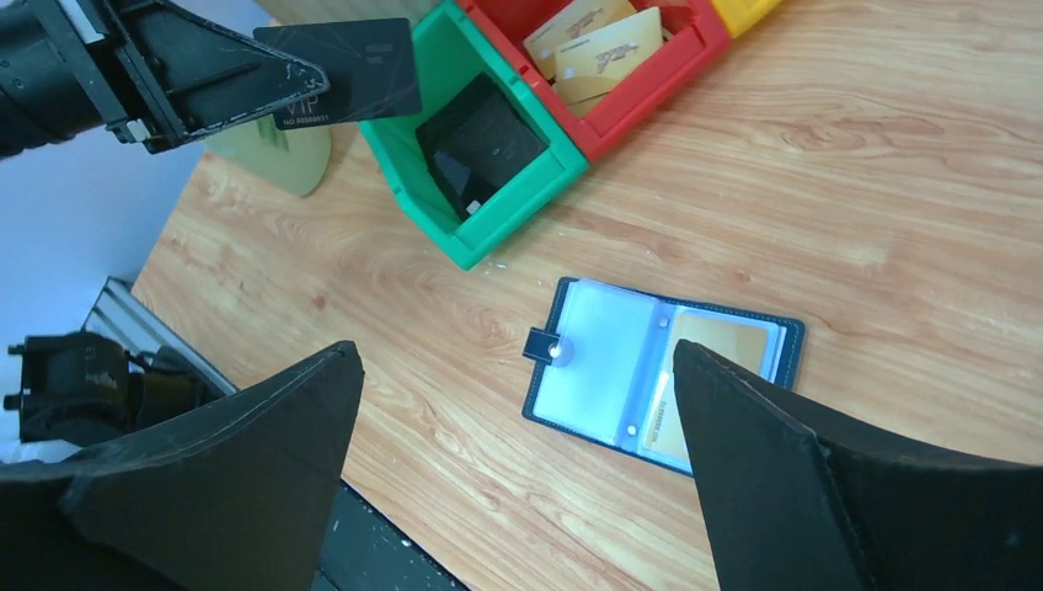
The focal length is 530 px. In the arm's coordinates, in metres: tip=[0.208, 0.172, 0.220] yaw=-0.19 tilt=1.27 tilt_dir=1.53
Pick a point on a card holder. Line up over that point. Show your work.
Card holder: at (599, 397)
Where the gripper would land: (661, 426)
Offset right in the picture ≈ -0.037 m
Offset up in the picture ≈ 0.020 m
Picture right, in the arm's axes = (cos(yaw), sin(yaw)) = (cos(-0.19), sin(-0.19)) = (0.982, -0.189)
Picture up, in the arm's axes = (-sin(yaw), cos(yaw)) = (0.189, 0.982)
Move = offset right × picture right + offset up × picture up = -0.037 × (0.982, -0.189) + 0.020 × (0.189, 0.982) = (-0.033, 0.027) m
Goal = tip + move = (0.208, 0.172) + (-0.033, 0.027) = (0.175, 0.199) m
Length of the move = √((-0.033)² + 0.027²) = 0.043 m
Lined up to begin with (within 0.02 m)? 0.043 ≥ 0.02, so no
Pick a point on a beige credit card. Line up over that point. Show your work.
Beige credit card: at (733, 339)
Where the gripper would land: (661, 426)
Offset right in the picture ≈ 0.047 m
Offset up in the picture ≈ 0.048 m
Picture right, in the arm's axes = (cos(yaw), sin(yaw)) = (cos(-0.19), sin(-0.19)) = (0.982, -0.189)
Picture up, in the arm's axes = (-sin(yaw), cos(yaw)) = (0.189, 0.982)
Move = offset right × picture right + offset up × picture up = 0.047 × (0.982, -0.189) + 0.048 × (0.189, 0.982) = (0.055, 0.038) m
Goal = tip + move = (0.208, 0.172) + (0.055, 0.038) = (0.263, 0.210) m
Length of the move = √(0.055² + 0.038²) = 0.067 m
Lined up to begin with (within 0.02 m)? 0.067 ≥ 0.02, so no
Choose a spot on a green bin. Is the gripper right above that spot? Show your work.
Green bin: at (458, 54)
Where the gripper would land: (661, 426)
Offset right in the picture ≈ -0.133 m
Offset up in the picture ≈ 0.314 m
Picture right, in the arm's axes = (cos(yaw), sin(yaw)) = (cos(-0.19), sin(-0.19)) = (0.982, -0.189)
Picture up, in the arm's axes = (-sin(yaw), cos(yaw)) = (0.189, 0.982)
Move = offset right × picture right + offset up × picture up = -0.133 × (0.982, -0.189) + 0.314 × (0.189, 0.982) = (-0.071, 0.333) m
Goal = tip + move = (0.208, 0.172) + (-0.071, 0.333) = (0.137, 0.505) m
Length of the move = √((-0.071)² + 0.333²) = 0.340 m
Lined up (within 0.02 m)? 0.340 ≥ 0.02, so no
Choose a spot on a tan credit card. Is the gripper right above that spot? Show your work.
Tan credit card: at (599, 58)
Where the gripper would land: (661, 426)
Offset right in the picture ≈ -0.015 m
Offset up in the picture ≈ 0.274 m
Picture right, in the arm's axes = (cos(yaw), sin(yaw)) = (cos(-0.19), sin(-0.19)) = (0.982, -0.189)
Picture up, in the arm's axes = (-sin(yaw), cos(yaw)) = (0.189, 0.982)
Move = offset right × picture right + offset up × picture up = -0.015 × (0.982, -0.189) + 0.274 × (0.189, 0.982) = (0.037, 0.272) m
Goal = tip + move = (0.208, 0.172) + (0.037, 0.272) = (0.245, 0.444) m
Length of the move = √(0.037² + 0.272²) = 0.275 m
Lined up (within 0.02 m)? 0.275 ≥ 0.02, so no
